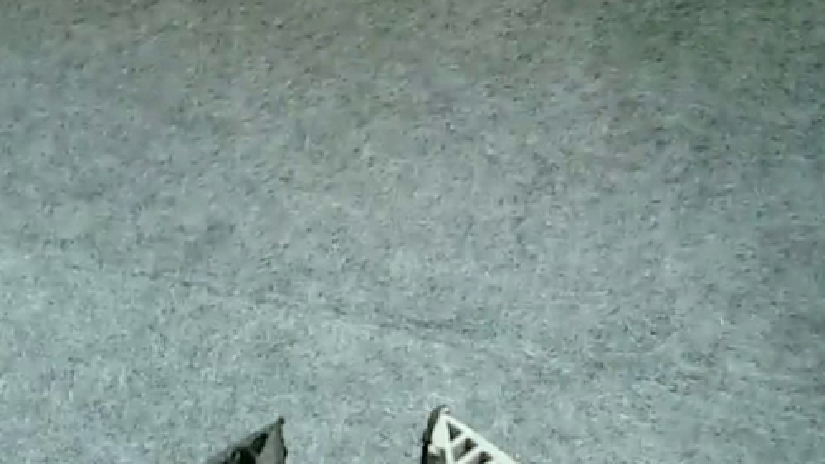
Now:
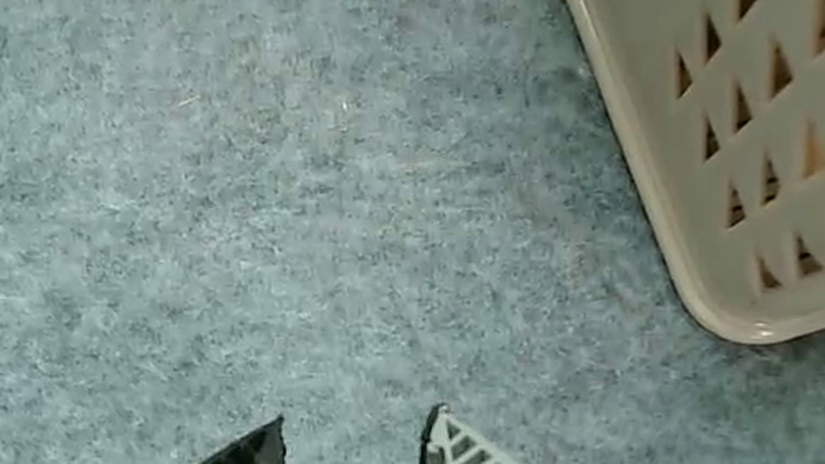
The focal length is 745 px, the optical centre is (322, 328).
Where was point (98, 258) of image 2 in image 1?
[507, 384]
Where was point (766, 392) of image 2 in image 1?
out of view
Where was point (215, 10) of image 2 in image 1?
[625, 229]
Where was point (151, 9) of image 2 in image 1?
[576, 219]
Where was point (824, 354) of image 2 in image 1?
out of view
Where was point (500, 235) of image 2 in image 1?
out of view
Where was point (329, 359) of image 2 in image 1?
out of view
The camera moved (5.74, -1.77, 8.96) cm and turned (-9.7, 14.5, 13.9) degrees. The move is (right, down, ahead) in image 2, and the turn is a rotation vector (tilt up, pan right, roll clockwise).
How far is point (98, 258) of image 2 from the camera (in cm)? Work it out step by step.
Match in image 1: (507, 384)
Lens distortion: small
Corrected for the turn = (507, 384) rotated by (9.7, -14.5, -13.9) degrees = (309, 236)
Parallax in x = 309 - 98 = 211 px
Pixels from centre = 309 - 322 = -13 px
Depth = (focal length * move right - pixels from centre * move ahead) / parallax = (745 * 5.74 - (-13) * 8.96) / 211 = (4276.3 - (-116.48)) / 211 = 4392.78 / 211 = 20.8 cm
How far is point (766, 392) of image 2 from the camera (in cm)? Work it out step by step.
Match in image 1: out of view, so can't triangulate
Estimated depth ~ 18.6 cm
